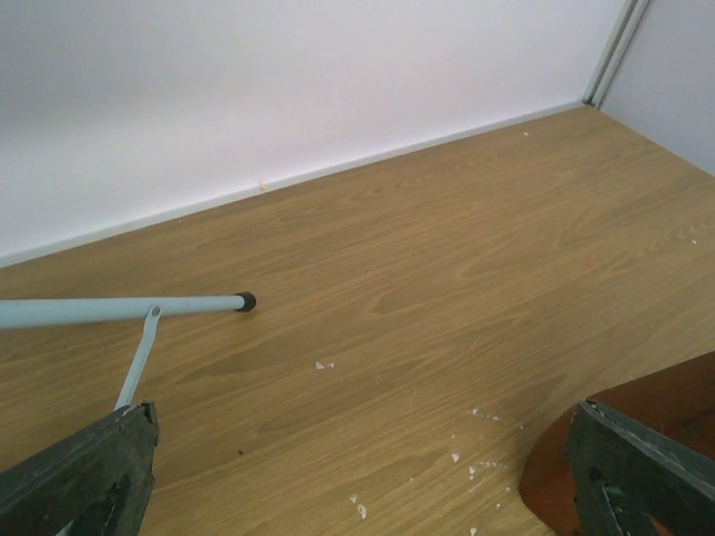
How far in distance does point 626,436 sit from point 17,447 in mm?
420

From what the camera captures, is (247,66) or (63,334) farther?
(247,66)

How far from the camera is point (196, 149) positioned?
0.51 m

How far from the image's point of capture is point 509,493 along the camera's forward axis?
33.0 centimetres

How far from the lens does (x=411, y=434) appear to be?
357 mm

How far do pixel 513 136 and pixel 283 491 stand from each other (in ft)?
1.95

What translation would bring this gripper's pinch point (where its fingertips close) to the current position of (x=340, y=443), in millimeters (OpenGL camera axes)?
(-13, -103, -255)

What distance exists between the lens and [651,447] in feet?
0.23

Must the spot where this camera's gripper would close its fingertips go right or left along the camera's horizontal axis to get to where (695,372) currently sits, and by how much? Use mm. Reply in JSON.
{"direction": "right", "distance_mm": 188}

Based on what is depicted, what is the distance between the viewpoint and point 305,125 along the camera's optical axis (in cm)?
55.9

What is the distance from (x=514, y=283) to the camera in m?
0.47

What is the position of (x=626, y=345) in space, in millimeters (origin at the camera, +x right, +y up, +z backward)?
(264, -71, -424)

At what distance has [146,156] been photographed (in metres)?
0.49

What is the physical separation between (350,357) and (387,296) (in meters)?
0.08

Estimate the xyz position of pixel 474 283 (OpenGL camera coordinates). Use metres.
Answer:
(0.127, -0.011, -0.471)

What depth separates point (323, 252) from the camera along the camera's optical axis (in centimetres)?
49.1

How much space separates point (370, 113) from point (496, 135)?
0.21 metres

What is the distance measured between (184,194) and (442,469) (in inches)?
16.75

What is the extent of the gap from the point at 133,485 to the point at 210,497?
27.1 cm

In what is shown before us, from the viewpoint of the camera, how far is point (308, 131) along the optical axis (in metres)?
0.57

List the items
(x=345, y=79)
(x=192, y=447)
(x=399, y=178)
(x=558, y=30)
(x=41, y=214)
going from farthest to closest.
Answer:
(x=558, y=30) → (x=399, y=178) → (x=345, y=79) → (x=41, y=214) → (x=192, y=447)

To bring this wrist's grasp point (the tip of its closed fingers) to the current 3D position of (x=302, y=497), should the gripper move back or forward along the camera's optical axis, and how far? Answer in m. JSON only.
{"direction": "forward", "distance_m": 0.227}

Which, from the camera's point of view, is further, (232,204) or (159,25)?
(232,204)

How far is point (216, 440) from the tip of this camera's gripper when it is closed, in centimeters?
29.3

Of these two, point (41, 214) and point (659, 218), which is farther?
point (659, 218)

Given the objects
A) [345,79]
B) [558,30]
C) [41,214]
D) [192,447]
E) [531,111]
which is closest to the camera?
[192,447]

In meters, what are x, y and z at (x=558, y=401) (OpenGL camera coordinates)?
(0.177, -0.113, -0.381)
